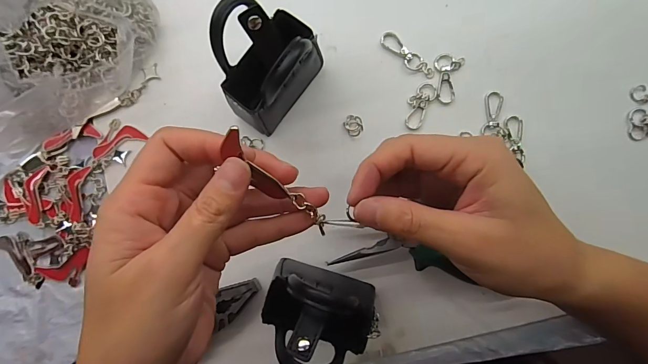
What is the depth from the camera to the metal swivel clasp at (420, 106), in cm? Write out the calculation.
Edge pixels: (430, 83), (406, 127)
Real size across the line of sight ≈ 4.0 cm
Apparent size = √((430 - 406)² + (127 - 83)²) = 50 px
Focal length ≈ 360 px
Distance from the camera = focal length × real size / apparent size = 360 × 4.0 / 50 = 28.8 cm
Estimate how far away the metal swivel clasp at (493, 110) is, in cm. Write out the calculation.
Edge pixels: (492, 91), (492, 134)
Real size across the line of sight ≈ 3.5 cm
Apparent size = 134 - 91 = 43 px
Distance from the camera = focal length × real size / apparent size = 360 × 3.5 / 43 = 29.3 cm
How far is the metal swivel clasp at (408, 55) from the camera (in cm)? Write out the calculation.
Edge pixels: (382, 34), (431, 77)
Real size across the line of sight ≈ 5.3 cm
Apparent size = √((431 - 382)² + (77 - 34)²) = 65 px
Distance from the camera = focal length × real size / apparent size = 360 × 5.3 / 65 = 29.4 cm
